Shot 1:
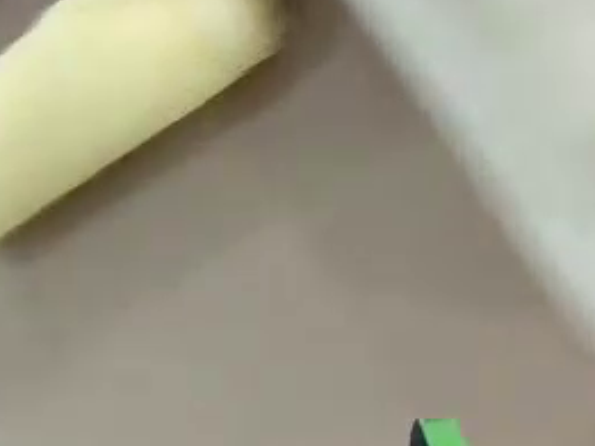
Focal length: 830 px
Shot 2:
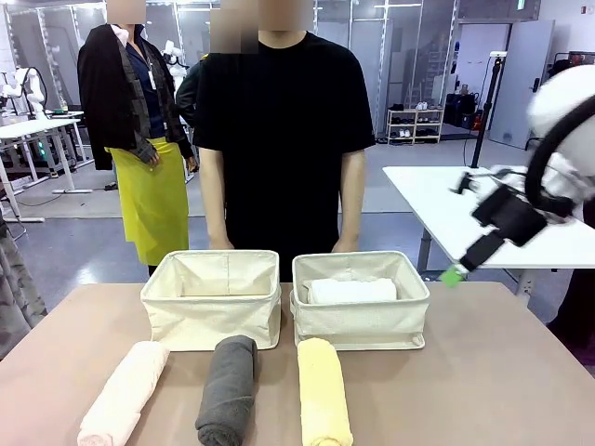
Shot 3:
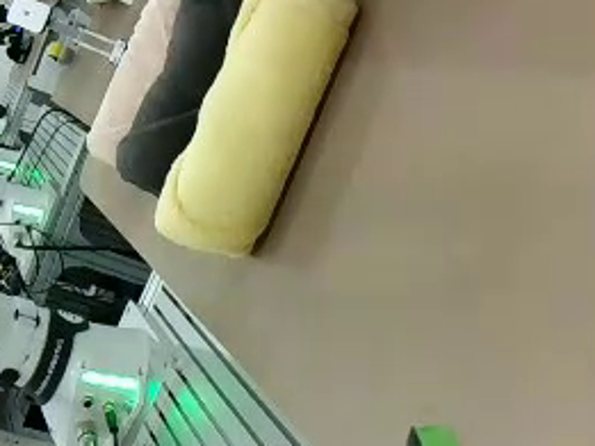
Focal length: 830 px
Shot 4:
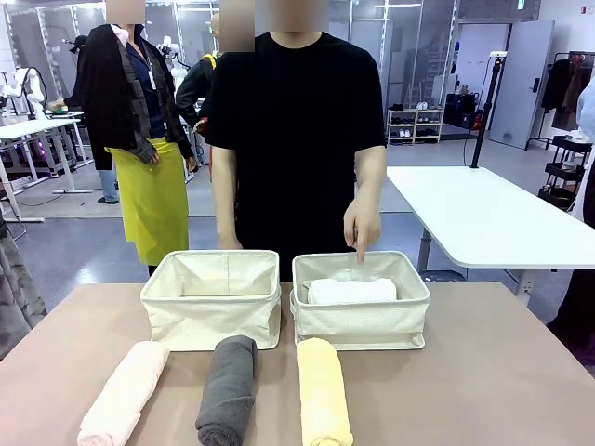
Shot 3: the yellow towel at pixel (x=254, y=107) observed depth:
0.562 metres
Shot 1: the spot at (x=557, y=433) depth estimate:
0.339 metres
